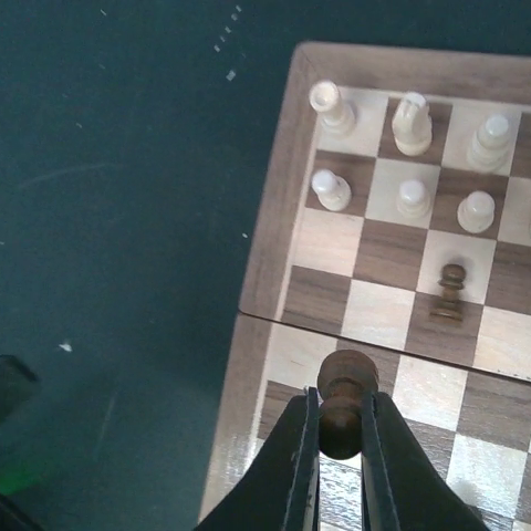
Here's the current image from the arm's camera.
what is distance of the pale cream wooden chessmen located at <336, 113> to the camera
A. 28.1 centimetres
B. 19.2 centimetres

B.

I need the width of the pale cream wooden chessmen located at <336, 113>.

1.3 centimetres

